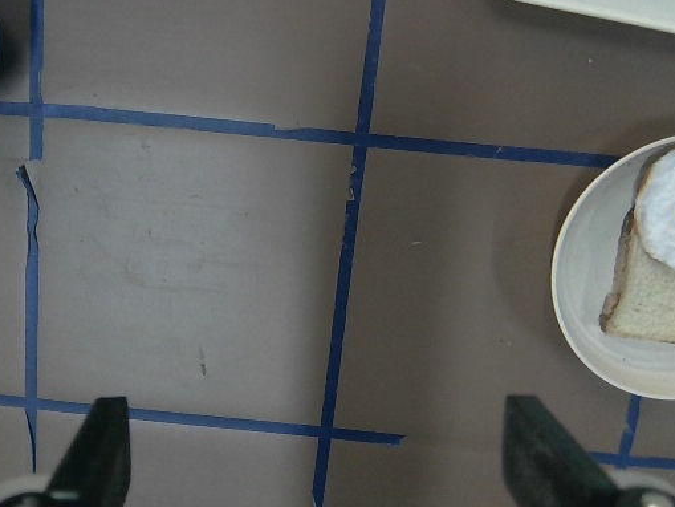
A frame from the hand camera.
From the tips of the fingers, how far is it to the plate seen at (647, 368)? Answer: 16.7 inches
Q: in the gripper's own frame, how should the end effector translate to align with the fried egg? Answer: Right: 10.4 inches and up: 0.8 inches
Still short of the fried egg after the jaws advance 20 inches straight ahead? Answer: No
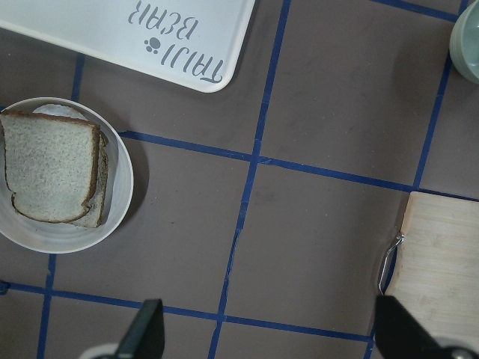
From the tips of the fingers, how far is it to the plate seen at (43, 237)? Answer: 16.4 inches
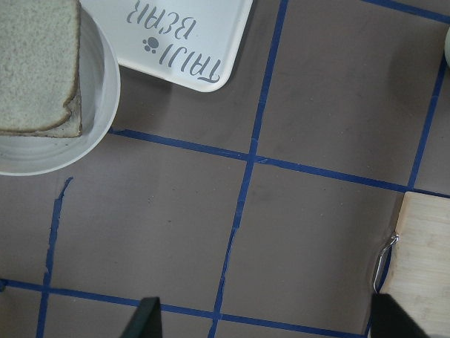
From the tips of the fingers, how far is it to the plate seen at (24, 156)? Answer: 13.9 inches
